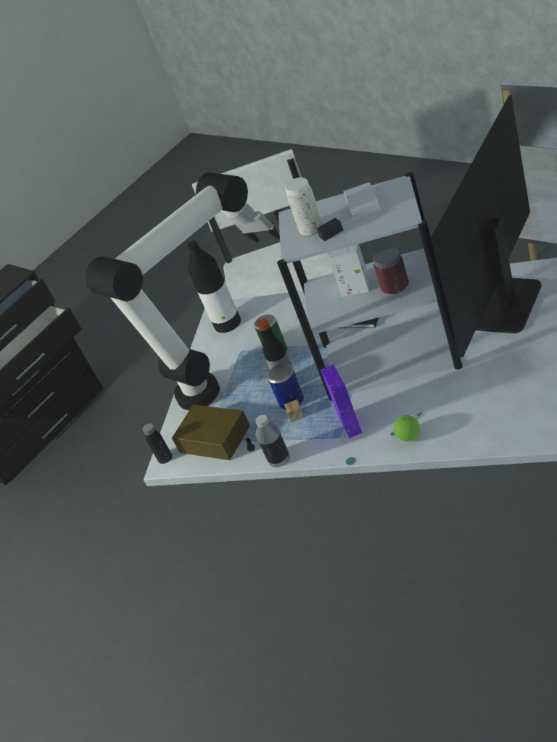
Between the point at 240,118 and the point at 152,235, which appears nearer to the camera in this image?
the point at 152,235

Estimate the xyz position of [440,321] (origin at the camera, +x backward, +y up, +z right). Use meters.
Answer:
(-2.677, 0.139, 0.452)

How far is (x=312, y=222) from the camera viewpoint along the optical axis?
91.15 inches

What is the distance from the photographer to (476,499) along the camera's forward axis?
332.9 centimetres

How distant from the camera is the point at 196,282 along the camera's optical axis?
2843mm

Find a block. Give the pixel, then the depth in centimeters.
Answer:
[294, 411], 255.3 centimeters

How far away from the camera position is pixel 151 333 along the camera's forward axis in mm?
2540

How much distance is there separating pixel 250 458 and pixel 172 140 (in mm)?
3932

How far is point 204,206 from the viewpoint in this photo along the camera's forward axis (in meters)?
2.585

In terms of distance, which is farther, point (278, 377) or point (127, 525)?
point (127, 525)

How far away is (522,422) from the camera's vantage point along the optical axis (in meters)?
2.330

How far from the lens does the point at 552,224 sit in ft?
11.691

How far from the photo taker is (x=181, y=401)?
8.945 feet

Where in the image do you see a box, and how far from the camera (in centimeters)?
[362,201], 233.5 centimeters

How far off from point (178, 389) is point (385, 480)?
1.071m

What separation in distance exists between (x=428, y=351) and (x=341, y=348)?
0.841ft

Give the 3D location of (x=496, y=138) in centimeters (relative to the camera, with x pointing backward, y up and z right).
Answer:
(-247.0, 60.0, 56.1)

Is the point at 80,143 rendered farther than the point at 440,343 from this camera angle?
Yes

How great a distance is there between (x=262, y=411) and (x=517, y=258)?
6.599 feet
